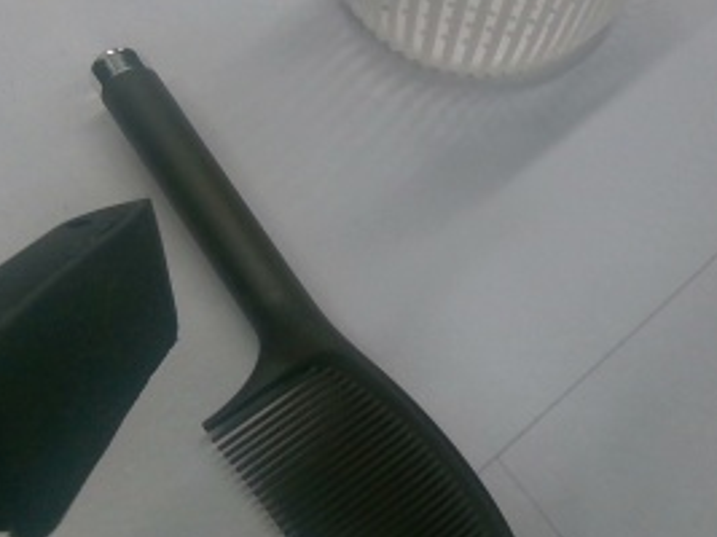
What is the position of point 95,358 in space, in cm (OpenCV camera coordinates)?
(-3.1, 1.1, 7.4)

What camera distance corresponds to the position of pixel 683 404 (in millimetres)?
179

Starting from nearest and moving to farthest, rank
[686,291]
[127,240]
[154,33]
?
1. [127,240]
2. [686,291]
3. [154,33]

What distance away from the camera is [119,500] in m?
0.165

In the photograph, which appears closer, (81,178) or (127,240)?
(127,240)

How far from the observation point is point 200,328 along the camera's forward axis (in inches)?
7.14

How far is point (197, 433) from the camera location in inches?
6.75

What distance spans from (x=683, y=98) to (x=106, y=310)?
0.748 feet

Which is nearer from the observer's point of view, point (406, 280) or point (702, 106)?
point (406, 280)

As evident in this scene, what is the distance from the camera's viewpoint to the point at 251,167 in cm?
20.1

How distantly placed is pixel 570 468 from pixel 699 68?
17.1cm

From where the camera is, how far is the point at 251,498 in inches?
6.55

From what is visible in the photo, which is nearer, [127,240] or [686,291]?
[127,240]

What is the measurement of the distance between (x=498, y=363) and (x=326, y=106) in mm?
108

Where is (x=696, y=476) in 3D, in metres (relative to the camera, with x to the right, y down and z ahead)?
(0.106, 0.066, 0.171)

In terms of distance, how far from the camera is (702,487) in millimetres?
170

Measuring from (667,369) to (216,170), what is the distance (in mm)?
159

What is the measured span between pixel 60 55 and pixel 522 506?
0.694 ft

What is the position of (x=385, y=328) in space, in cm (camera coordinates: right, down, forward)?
(0.9, 1.9, 18.4)

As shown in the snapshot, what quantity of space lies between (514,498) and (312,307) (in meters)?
0.082

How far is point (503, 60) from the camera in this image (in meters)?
0.201

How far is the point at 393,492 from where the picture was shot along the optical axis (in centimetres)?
16.3

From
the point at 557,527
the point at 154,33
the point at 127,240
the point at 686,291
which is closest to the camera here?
the point at 127,240
